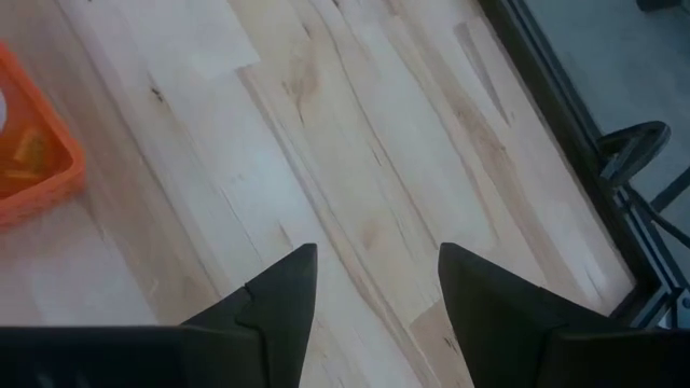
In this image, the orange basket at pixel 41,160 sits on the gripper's left.
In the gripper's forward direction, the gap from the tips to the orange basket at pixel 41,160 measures 0.050m.
